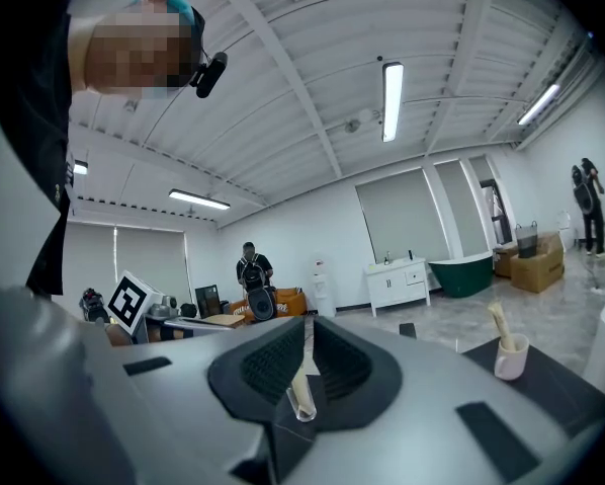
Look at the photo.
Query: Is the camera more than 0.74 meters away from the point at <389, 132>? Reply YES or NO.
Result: YES
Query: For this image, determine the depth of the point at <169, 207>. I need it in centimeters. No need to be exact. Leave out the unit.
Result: 283
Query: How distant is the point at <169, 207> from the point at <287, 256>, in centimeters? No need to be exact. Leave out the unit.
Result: 302
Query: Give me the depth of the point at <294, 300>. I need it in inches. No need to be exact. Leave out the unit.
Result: 115
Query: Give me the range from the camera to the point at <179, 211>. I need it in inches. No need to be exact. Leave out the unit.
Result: 124
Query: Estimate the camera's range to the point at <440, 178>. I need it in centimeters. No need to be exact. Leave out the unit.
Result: 233
